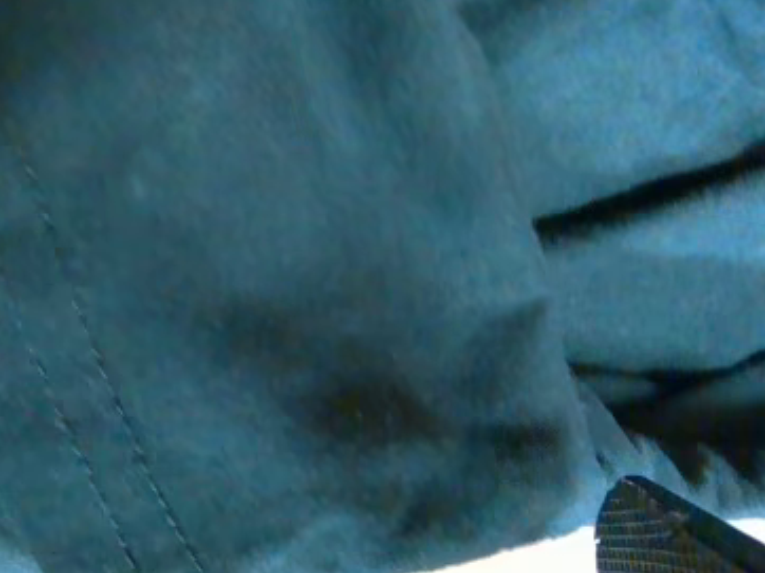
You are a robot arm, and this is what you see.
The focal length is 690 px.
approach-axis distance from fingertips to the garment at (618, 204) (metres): 0.082
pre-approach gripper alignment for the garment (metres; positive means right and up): [+0.078, +0.012]
